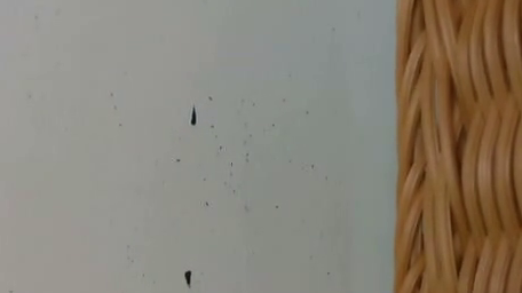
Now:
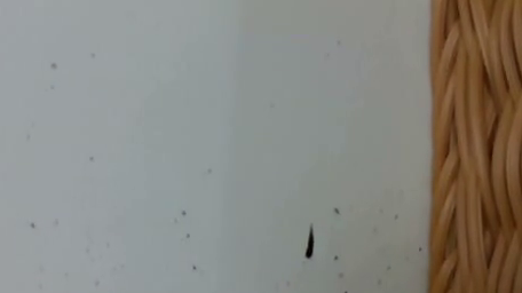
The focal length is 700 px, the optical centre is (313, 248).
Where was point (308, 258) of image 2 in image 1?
[192, 124]
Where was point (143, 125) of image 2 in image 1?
[86, 48]
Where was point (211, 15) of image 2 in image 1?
out of view
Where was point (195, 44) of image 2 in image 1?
[113, 6]
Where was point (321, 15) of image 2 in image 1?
out of view
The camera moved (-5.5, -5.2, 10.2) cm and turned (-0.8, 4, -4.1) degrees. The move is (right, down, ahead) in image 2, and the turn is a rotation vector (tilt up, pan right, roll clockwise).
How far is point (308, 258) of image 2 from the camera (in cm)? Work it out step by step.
In image 1: (192, 124)
Lens distortion: small
Corrected for the turn = (192, 124) rotated by (0.8, -4, 4.1) degrees = (150, 102)
Shift in x = 150 - 308 = -158 px
Pixels from centre = 150 - 313 = -163 px
Depth = (focal length * move right - pixels from centre * move ahead) / shift = (700 * (-5.5) - (-163) * 10.2) / (-158) = (-3850 - (-1662.6)) / (-158) = -2187.4 / (-158) = 13.8 cm
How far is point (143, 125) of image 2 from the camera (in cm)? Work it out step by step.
In image 1: (86, 48)
Lens distortion: small
Corrected for the turn = (86, 48) rotated by (0.8, -4, 4.1) degrees = (45, 14)
Shift in y = 14 - 125 = -111 px
Pixels from centre = 14 - 248 = -234 px
Depth = (focal length * move down - pixels from centre * move ahead) / shift = (700 * (-5.2) - (-234) * 10.2) / (-111) = (-3640 - (-2386.8)) / (-111) = -1253.2 / (-111) = 11.3 cm
